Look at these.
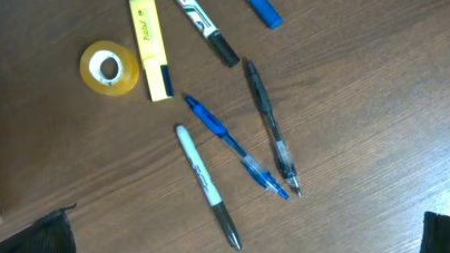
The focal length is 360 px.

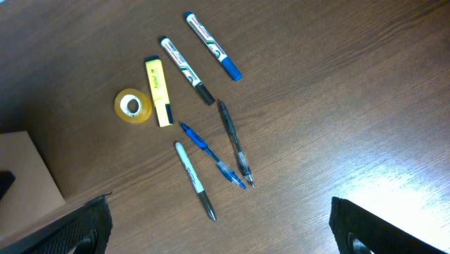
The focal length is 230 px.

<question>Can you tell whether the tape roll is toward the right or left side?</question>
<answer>Left</answer>
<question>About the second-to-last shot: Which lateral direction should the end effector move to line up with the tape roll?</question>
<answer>Left</answer>
